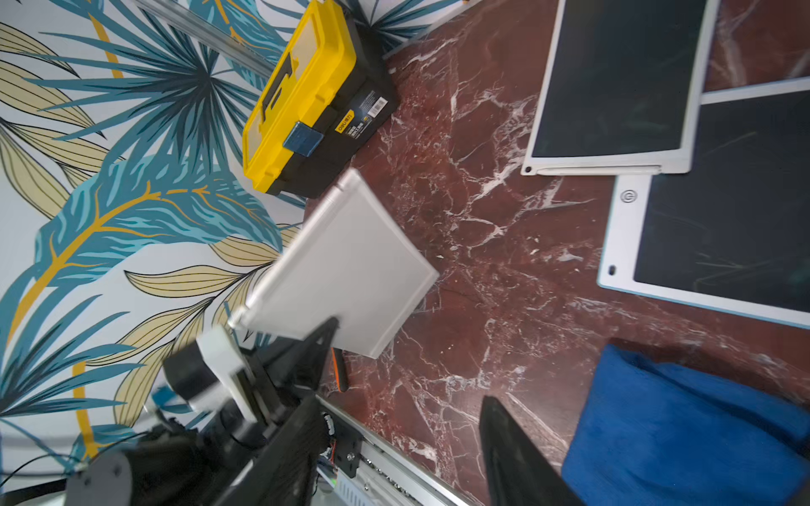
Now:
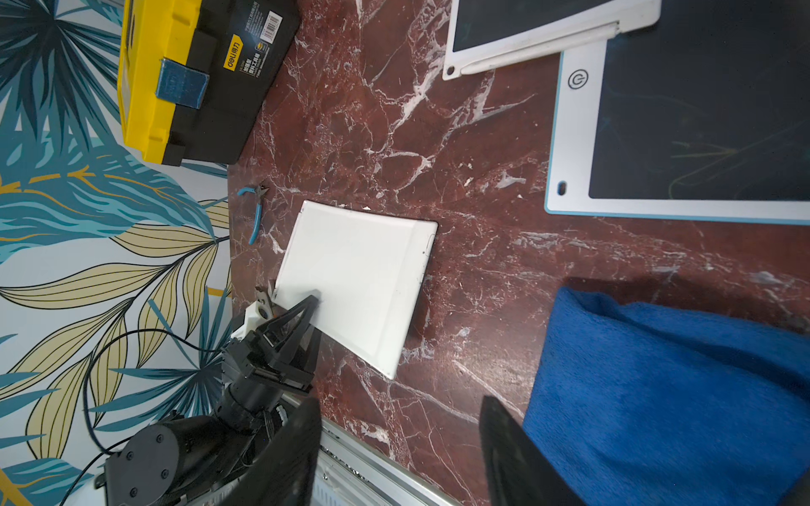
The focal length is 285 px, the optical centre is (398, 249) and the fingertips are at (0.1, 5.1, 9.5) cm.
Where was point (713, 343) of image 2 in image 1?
[724, 400]
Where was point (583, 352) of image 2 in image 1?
[623, 395]
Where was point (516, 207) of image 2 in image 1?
[573, 277]
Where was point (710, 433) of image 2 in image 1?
[720, 465]
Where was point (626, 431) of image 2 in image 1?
[656, 459]
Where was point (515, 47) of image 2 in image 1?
[582, 165]
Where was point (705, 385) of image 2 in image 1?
[718, 429]
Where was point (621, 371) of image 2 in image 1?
[654, 412]
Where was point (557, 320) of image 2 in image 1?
[603, 368]
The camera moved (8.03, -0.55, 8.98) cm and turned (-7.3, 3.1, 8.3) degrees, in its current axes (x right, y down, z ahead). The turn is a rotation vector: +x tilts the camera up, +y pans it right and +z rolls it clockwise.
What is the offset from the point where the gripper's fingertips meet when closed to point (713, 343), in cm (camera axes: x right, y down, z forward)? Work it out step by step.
Match in image 1: (724, 400)
Lens distortion: small, but non-square pixels can throw off triangulation
Estimated depth ≈ 16.2 cm
Right of the camera ≈ 18.0 cm
Down from the camera ≈ 5.0 cm
Offset = (right, down, depth) - fingertips = (18.0, 5.0, 16.2) - (0.1, 5.1, 9.5) = (17.9, -0.1, 6.7) cm
Would closing now pinch that exact spot? no
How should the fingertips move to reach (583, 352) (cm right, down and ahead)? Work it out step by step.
Match in image 1: (623, 395)
Lens distortion: small, but non-square pixels can throw off triangulation
Estimated depth ≈ 20.1 cm
Right of the camera ≈ 13.1 cm
Down from the camera ≈ 6.8 cm
Offset = (right, down, depth) - fingertips = (13.1, 6.8, 20.1) - (0.1, 5.1, 9.5) = (13.0, 1.7, 10.6) cm
Would closing now pinch that exact spot? no
